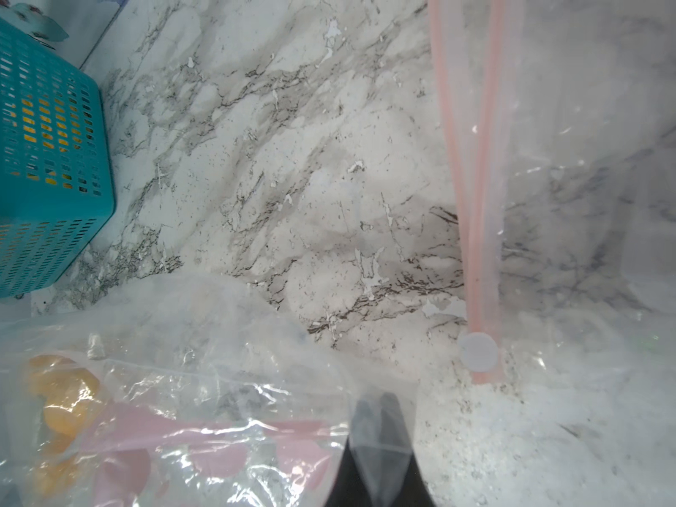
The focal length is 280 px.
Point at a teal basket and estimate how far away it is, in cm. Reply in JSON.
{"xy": [33, 127], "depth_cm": 30.0}
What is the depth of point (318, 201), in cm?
19.7
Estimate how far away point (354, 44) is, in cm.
18.4
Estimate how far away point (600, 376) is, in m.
0.12
